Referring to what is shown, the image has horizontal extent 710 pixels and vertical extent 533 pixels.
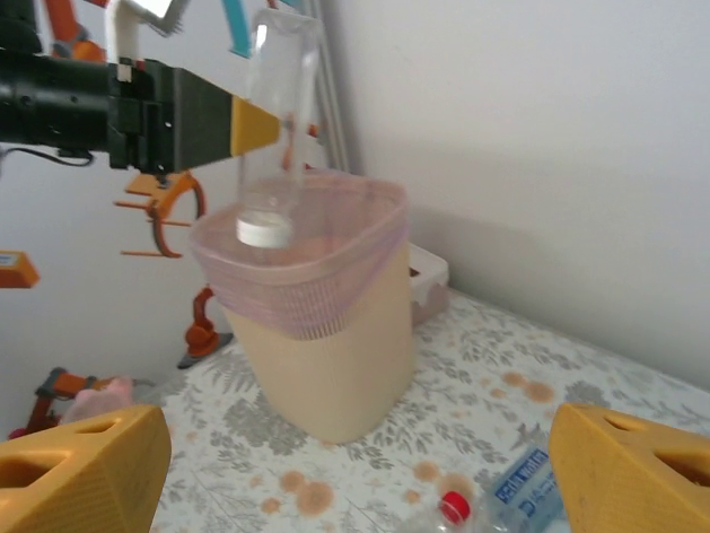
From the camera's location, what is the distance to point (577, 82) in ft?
1.919

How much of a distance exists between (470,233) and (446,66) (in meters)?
0.301

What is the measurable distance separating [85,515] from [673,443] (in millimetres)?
94

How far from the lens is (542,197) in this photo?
69.8 cm

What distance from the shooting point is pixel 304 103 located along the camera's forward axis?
0.298 metres

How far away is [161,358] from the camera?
84.6cm

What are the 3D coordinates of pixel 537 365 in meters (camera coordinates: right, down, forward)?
(0.279, 0.150, 0.675)

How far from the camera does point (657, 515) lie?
63mm

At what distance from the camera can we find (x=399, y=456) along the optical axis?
581mm

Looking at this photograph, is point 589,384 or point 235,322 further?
point 589,384

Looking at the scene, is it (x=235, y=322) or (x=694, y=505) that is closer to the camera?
(x=694, y=505)

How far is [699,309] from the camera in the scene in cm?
59.2

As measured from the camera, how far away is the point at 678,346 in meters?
0.632

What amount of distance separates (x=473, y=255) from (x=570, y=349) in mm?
254

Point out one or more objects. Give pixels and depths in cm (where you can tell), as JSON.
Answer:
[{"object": "bin", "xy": [333, 367], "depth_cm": 52.9}, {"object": "clear bottle", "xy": [272, 182]}]

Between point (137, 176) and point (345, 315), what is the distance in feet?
1.511

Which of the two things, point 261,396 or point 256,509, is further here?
point 261,396

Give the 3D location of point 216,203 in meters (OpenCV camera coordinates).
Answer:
(-0.259, -0.117, 0.829)
